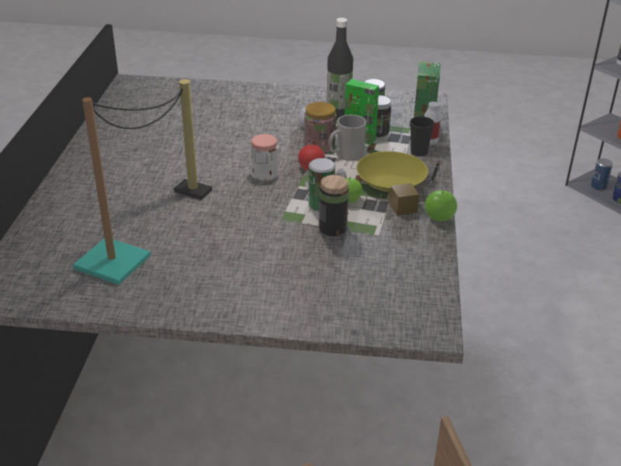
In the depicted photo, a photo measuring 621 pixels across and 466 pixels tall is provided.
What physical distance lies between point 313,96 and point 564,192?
1398 millimetres

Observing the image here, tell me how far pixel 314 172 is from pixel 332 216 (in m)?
0.132

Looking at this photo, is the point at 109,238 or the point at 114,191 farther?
the point at 114,191

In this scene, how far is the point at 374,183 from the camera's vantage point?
219.9cm

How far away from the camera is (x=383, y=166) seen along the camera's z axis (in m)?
2.258

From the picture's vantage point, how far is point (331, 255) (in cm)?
194.9

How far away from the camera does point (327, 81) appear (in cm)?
244.5

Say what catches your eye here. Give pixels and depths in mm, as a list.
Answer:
- jar (320, 125): 2275 mm
- block (404, 199): 2062 mm

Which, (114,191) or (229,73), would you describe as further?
(229,73)

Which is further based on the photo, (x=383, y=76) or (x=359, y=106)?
(x=383, y=76)

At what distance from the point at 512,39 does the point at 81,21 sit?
8.209 ft

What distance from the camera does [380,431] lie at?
2.423m

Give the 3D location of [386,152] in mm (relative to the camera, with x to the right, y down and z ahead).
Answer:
(207, -219, 2264)

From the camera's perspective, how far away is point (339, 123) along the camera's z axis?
2261 mm

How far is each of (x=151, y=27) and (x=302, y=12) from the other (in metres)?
0.903

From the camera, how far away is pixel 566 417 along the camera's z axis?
2.477 meters

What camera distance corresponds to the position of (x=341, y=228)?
6.550ft

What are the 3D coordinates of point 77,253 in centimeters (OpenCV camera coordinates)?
(-54.6, 4.8, 194.1)
